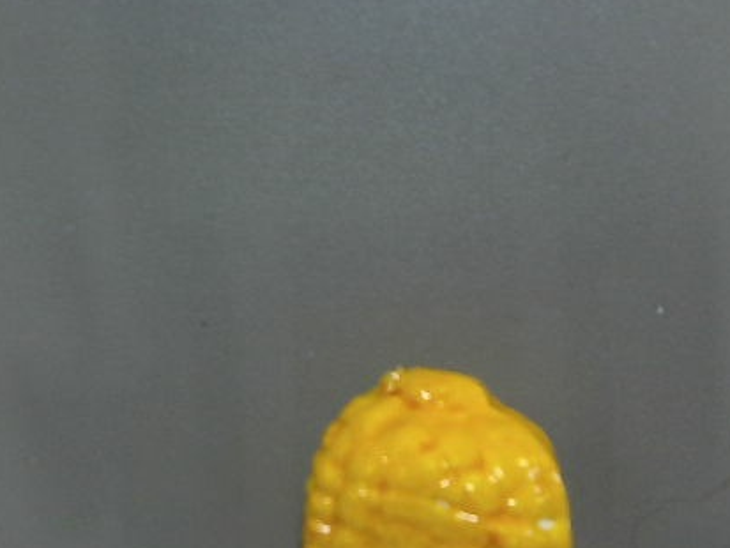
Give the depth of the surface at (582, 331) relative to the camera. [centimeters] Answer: The surface at (582, 331) sits about 16.6 centimeters away.
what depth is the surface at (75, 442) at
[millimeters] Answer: That's 165 millimeters.
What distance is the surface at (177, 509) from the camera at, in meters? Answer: Estimated at 0.166 meters.
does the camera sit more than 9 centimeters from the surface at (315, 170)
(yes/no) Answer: Yes.
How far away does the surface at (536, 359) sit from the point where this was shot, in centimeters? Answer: Its depth is about 16.6 centimeters.
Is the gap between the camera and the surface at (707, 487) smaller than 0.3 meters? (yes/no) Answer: Yes.
